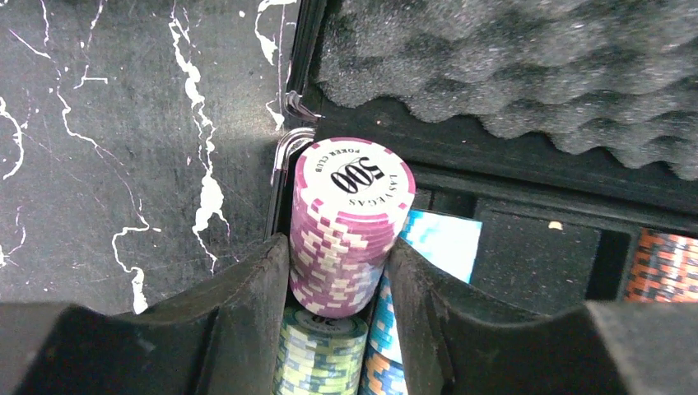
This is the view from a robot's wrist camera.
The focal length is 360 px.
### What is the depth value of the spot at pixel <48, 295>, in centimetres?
16.4 centimetres

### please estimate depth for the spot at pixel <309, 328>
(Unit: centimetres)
14.6 centimetres

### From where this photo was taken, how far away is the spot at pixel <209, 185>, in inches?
6.8 inches

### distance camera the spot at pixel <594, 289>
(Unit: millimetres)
210 millimetres

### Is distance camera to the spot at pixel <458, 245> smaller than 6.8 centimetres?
no

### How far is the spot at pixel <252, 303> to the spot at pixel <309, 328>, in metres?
0.067 metres

